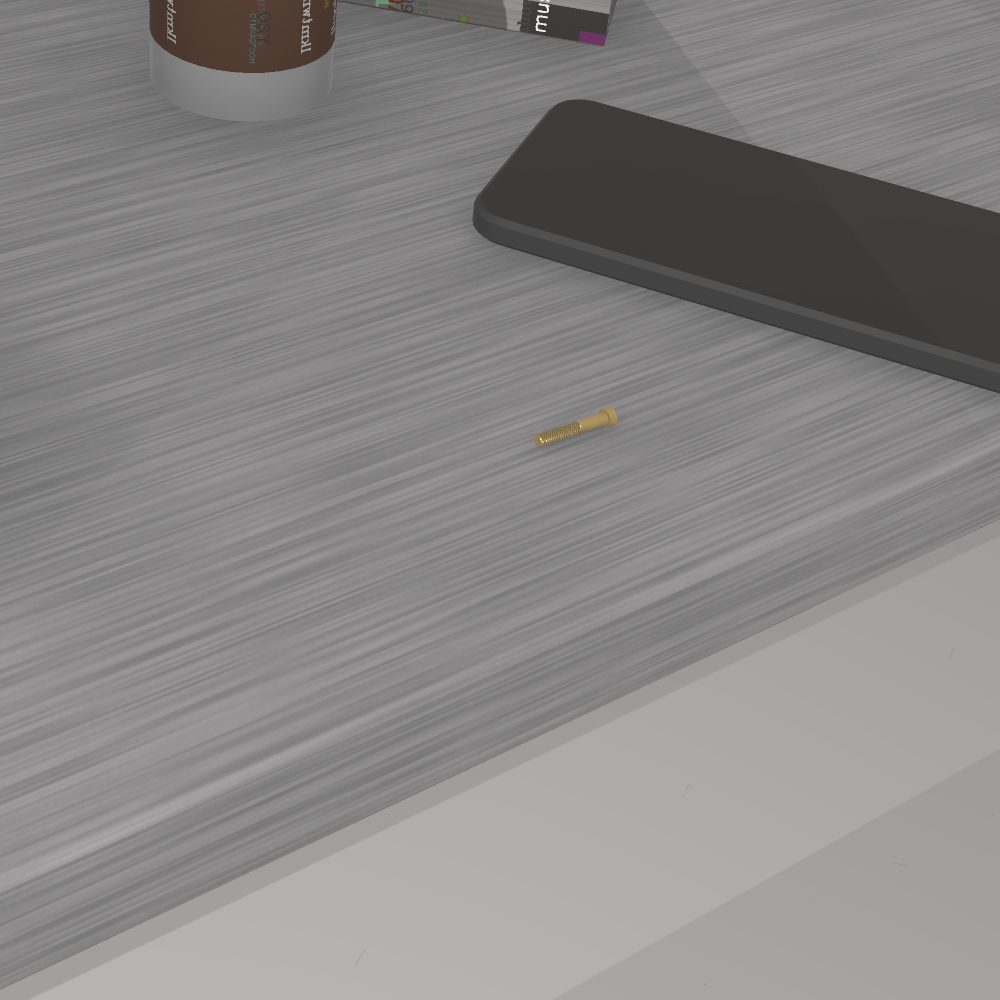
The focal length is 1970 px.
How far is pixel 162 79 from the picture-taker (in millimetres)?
556

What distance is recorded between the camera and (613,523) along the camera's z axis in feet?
1.416

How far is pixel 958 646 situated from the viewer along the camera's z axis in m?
1.772

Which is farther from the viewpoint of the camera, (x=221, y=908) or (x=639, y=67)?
(x=221, y=908)

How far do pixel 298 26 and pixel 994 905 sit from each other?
118.0 centimetres

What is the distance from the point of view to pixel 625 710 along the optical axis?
5.459 feet

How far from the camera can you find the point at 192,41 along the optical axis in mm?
540

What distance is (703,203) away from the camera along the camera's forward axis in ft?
1.731

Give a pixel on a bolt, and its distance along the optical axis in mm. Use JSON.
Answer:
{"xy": [577, 427], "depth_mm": 452}

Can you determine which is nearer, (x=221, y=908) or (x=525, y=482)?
(x=525, y=482)

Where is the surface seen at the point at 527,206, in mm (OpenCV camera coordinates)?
(7, -77, 517)

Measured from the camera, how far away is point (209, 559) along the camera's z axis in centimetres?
40.8

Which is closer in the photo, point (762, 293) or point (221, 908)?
point (762, 293)

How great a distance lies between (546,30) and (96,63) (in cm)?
13.9

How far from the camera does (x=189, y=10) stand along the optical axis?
53.5 cm

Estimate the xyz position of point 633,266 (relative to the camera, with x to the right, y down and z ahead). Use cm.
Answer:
(3.4, -6.0, 50.3)

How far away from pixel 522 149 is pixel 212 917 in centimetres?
102.0

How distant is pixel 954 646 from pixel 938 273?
130.7 centimetres
